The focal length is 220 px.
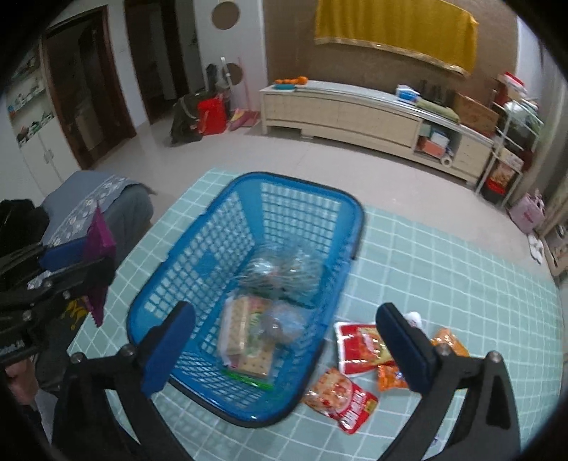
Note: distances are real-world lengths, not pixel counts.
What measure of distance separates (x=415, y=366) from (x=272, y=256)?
24.9 cm

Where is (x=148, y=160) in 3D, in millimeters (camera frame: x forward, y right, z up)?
(1457, -1144, 668)

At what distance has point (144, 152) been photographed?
157.3 cm

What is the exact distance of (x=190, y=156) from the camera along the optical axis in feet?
4.625

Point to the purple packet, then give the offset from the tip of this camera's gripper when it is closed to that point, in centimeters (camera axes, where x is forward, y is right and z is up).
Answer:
(99,241), offset (-3.1, -11.6, 3.6)

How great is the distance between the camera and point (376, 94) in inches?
42.70

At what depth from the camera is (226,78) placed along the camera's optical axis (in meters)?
1.432

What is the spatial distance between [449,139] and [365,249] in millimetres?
1374

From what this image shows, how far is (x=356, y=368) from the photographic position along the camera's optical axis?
0.744ft

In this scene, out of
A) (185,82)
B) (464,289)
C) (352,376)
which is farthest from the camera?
(185,82)

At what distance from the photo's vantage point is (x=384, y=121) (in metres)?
1.114

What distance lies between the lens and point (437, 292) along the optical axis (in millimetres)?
289

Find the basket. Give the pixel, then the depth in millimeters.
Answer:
(213, 220), 255 millimeters

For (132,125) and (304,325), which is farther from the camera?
(132,125)

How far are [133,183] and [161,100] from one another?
3228 mm

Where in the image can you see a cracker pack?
(245, 337)

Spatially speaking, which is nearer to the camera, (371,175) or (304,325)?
(304,325)

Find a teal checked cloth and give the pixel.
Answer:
[462, 284]

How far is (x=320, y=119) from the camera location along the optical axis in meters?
1.279

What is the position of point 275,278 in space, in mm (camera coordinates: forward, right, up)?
(275, -14, -49)

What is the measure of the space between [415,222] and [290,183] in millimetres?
280
